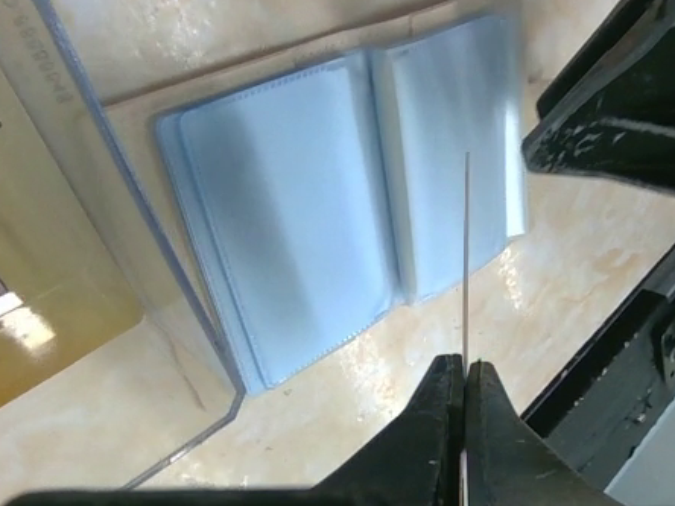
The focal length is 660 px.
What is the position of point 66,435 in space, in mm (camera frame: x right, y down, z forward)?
(-75, 51, 197)

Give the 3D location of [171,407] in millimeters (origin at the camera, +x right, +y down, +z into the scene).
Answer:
(-51, 49, 215)

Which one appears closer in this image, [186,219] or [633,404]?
[186,219]

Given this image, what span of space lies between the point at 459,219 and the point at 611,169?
0.063 meters

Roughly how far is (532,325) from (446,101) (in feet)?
0.495

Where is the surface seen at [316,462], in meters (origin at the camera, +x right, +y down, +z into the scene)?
(-0.008, 0.084, 0.263)

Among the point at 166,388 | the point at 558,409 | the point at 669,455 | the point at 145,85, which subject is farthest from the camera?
the point at 669,455

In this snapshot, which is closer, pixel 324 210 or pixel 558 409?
pixel 324 210

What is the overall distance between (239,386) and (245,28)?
111 millimetres

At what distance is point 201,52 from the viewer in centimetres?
18.4

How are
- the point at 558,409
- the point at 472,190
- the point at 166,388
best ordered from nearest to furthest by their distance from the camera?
1. the point at 166,388
2. the point at 472,190
3. the point at 558,409

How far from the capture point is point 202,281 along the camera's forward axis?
0.657 feet

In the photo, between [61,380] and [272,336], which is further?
[272,336]

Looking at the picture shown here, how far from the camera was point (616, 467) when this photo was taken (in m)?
0.449

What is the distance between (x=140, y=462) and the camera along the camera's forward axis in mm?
215

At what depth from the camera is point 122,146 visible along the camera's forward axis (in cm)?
18.1

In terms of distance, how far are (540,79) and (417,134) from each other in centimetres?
8.3

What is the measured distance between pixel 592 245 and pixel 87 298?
0.257 meters

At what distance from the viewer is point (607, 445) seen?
1.404ft

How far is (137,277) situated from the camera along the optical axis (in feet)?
0.638

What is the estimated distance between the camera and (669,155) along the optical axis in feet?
0.609

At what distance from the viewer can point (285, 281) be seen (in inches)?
8.38

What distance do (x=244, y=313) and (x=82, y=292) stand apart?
0.164 ft
